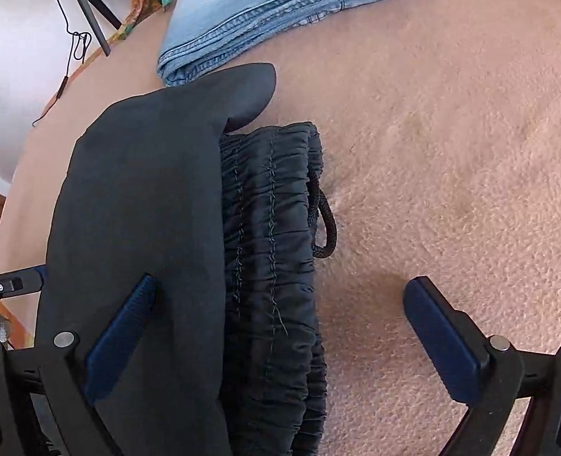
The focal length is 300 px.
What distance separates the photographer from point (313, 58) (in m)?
0.178

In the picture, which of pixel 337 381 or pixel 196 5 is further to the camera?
pixel 196 5

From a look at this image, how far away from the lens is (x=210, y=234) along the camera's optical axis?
118mm

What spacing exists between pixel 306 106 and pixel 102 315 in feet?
0.496

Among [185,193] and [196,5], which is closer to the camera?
[185,193]

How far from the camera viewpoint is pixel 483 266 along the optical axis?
10.2 cm

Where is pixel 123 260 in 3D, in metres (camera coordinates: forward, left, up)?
(0.134, 0.077, -0.018)

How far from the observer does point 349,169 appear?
143 mm

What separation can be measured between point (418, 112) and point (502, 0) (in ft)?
0.426

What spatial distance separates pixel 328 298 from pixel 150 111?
15.5cm

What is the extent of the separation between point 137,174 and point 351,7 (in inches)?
7.53

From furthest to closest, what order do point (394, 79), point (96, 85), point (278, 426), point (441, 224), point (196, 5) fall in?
point (96, 85) → point (196, 5) → point (394, 79) → point (441, 224) → point (278, 426)

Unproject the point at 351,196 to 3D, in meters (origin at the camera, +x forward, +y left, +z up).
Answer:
(0.139, -0.033, 0.014)

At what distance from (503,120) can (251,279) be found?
0.138 m

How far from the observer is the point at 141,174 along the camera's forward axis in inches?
5.79

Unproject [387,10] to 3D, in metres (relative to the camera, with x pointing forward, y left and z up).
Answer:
(0.162, -0.077, 0.151)

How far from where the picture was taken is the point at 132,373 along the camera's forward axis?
0.111 m

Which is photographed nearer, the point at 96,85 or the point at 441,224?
the point at 441,224

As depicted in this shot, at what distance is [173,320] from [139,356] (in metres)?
0.026

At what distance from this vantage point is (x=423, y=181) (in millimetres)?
124

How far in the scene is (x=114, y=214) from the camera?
148 mm

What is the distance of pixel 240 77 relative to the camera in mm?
150

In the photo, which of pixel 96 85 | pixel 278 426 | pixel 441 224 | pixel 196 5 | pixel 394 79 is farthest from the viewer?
pixel 96 85
